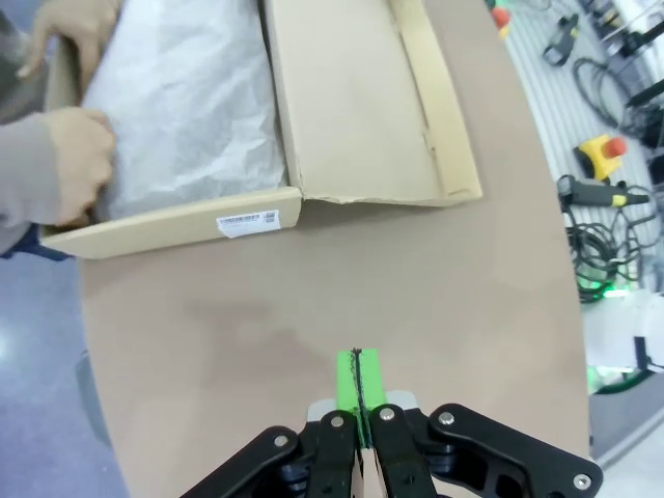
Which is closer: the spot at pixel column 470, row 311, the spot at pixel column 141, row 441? Looks like the spot at pixel column 141, row 441.
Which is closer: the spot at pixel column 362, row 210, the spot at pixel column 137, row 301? Looks like the spot at pixel column 137, row 301.
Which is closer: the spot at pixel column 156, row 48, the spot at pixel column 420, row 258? Looks like the spot at pixel column 156, row 48.
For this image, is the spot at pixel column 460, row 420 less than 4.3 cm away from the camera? no
